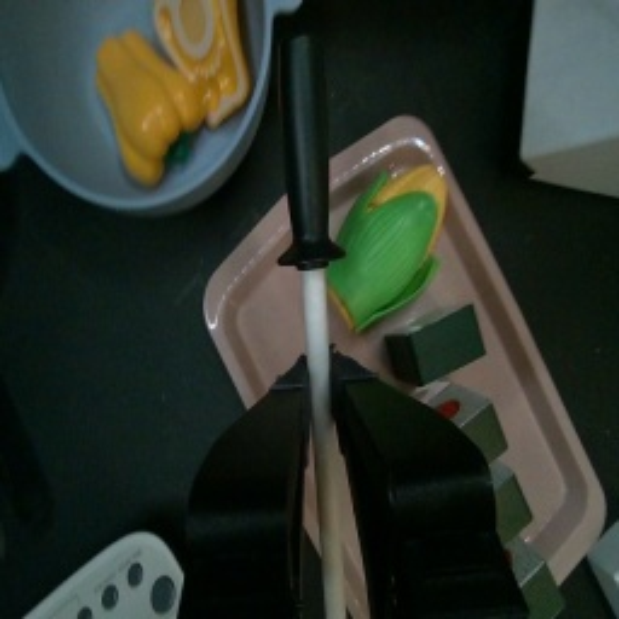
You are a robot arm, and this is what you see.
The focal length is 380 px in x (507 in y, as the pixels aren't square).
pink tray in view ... true
